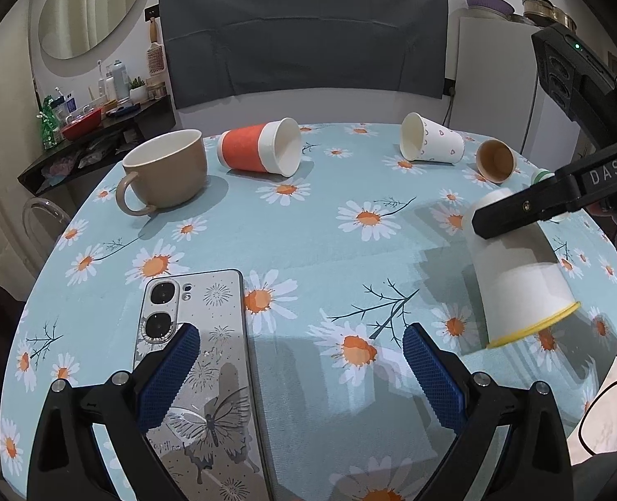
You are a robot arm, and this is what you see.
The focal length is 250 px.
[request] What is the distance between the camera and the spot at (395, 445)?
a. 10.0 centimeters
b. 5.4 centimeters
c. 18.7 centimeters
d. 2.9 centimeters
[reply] a
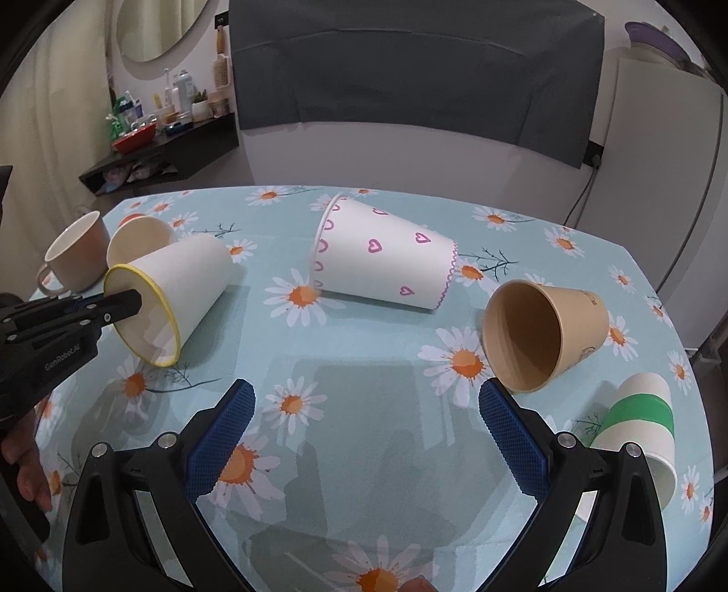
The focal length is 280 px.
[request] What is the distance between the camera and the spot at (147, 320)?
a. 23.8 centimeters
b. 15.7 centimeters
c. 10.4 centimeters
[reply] b
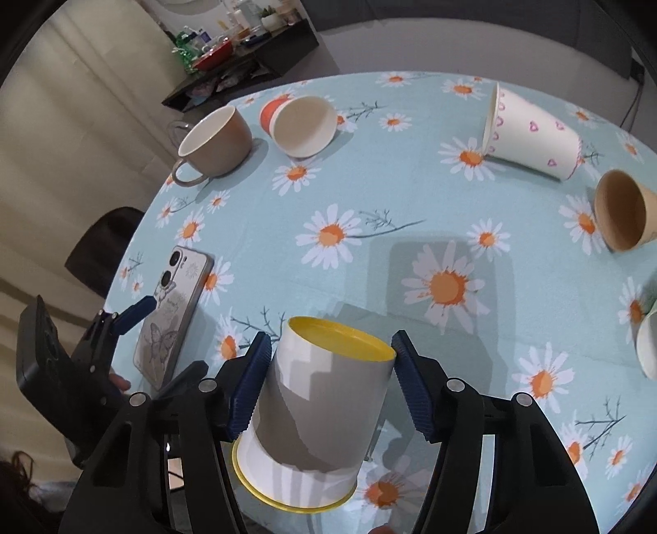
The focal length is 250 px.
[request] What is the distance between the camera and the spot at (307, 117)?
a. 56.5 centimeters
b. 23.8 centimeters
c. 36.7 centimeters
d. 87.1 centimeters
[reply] b
